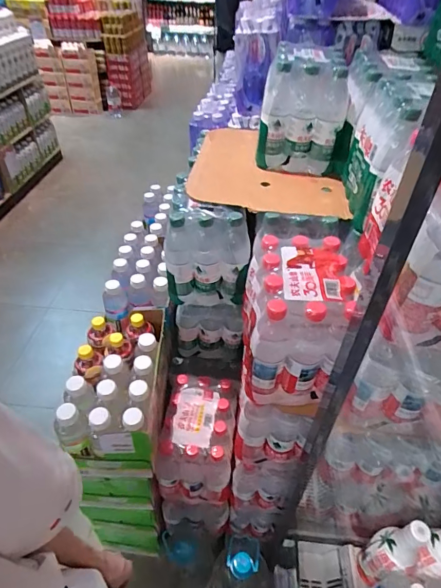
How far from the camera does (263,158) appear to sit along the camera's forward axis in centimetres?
91.1

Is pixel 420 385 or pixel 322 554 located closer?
pixel 420 385

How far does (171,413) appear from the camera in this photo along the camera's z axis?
3.081 feet

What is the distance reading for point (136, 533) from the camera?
114.1 cm

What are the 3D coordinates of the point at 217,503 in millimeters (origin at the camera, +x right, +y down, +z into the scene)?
(-8, 530, 973)

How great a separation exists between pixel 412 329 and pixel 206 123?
0.898 metres

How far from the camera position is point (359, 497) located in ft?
2.909

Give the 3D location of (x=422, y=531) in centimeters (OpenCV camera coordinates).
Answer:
(38.8, 45.5, 73.9)

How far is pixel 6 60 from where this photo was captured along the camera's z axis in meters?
2.227

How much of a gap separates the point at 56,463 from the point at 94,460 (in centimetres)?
43.8

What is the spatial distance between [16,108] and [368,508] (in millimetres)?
2795

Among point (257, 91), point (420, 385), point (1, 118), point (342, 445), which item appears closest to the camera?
point (420, 385)

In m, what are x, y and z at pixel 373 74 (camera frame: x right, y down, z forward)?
(0.329, -0.472, 0.826)

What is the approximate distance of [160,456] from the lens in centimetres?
88.9

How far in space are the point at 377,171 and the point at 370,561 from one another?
83.9 cm

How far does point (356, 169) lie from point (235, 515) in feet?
3.050

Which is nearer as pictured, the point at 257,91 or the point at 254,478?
the point at 254,478

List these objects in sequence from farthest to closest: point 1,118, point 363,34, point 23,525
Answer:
1. point 1,118
2. point 363,34
3. point 23,525

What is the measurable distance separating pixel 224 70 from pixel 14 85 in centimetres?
150.1

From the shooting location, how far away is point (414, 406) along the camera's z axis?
63.2 centimetres

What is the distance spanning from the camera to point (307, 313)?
594mm

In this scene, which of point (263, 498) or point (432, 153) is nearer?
point (432, 153)

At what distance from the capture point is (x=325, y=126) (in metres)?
0.873
